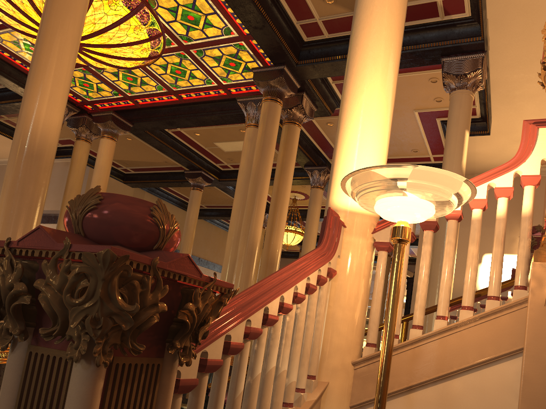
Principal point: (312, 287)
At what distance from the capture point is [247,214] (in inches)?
308

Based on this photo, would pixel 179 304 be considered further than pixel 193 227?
No

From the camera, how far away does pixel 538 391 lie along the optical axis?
86.9 inches

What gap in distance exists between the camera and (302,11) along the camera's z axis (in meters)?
6.99

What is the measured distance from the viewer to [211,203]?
18219 millimetres

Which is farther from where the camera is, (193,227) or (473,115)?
(193,227)

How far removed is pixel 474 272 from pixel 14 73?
436 inches

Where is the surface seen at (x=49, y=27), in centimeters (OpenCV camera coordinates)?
(-242, -238, 425)

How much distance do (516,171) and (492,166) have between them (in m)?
10.1

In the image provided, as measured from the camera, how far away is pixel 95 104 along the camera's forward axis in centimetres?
1081

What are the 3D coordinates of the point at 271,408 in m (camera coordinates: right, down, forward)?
(-0.17, 0.58, 2.21)

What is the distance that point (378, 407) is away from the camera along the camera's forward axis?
1.89 metres

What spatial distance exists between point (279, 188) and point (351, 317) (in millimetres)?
6308

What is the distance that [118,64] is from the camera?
27.3 feet

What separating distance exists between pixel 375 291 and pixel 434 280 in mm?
4237

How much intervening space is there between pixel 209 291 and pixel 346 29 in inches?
287

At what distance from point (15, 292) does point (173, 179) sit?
15075 mm

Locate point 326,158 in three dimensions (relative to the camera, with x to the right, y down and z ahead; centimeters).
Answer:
(41, -341, 1229)

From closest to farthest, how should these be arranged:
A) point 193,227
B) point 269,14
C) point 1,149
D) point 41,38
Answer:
point 41,38, point 269,14, point 193,227, point 1,149

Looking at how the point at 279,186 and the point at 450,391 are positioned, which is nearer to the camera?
the point at 450,391

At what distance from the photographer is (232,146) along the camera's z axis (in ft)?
40.6

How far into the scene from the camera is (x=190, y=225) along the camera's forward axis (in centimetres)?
1368

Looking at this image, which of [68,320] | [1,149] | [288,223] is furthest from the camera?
[288,223]
